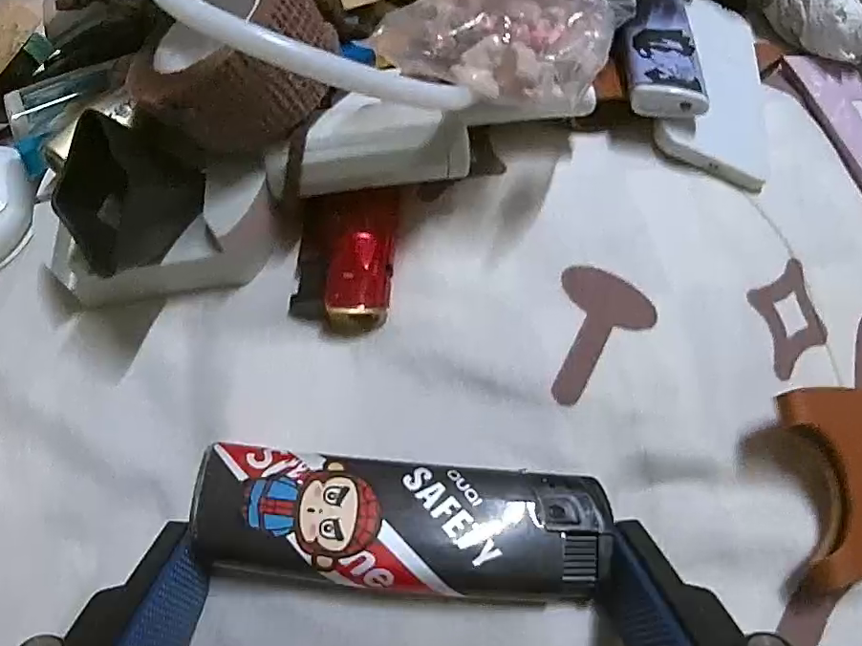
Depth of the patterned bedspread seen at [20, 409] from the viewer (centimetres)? 12.2 centimetres
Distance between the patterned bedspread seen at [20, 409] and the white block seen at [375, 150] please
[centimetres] 10.4 centimetres
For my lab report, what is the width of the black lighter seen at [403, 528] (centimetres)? 2.5 centimetres
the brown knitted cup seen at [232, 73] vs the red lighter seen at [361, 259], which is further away The red lighter
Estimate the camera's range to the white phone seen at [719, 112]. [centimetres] 14.4 centimetres
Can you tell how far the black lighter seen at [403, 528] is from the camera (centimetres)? 10.2 centimetres
